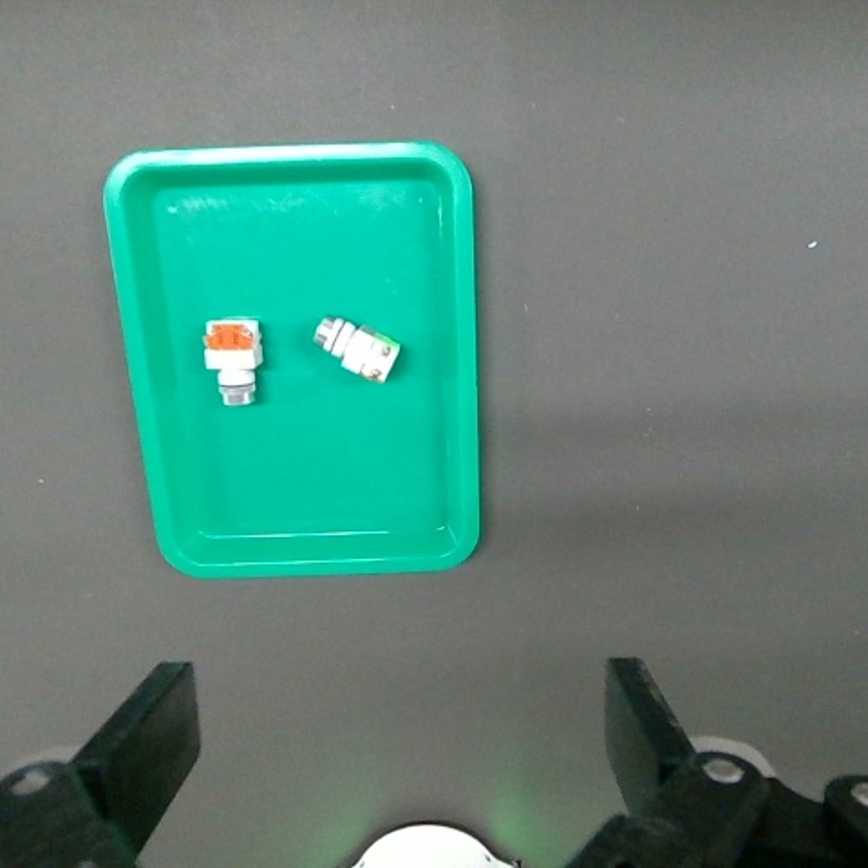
How broad is the green tray located at (319, 481)?
Approx. 0.264 m.
